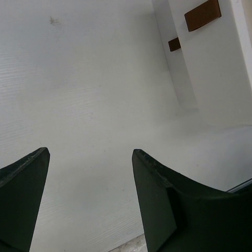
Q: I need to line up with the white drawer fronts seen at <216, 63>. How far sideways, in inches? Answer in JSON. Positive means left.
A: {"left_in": -5.5}
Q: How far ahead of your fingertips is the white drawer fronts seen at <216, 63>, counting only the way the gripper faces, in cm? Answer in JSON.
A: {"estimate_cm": 12.5}
